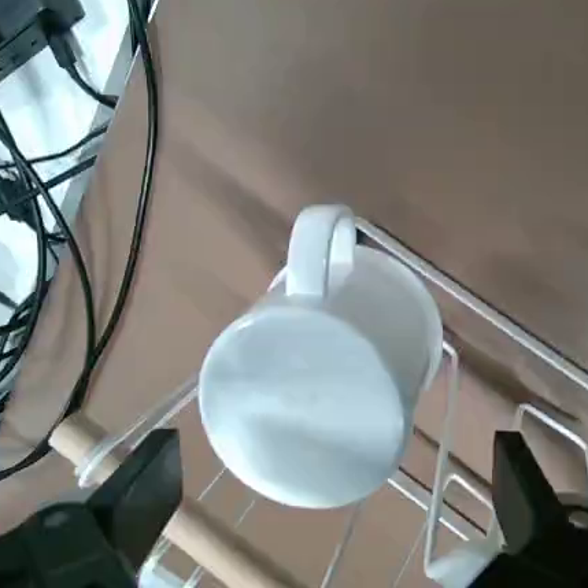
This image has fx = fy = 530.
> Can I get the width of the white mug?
58 mm
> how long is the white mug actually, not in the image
97 mm
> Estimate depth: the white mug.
153 mm
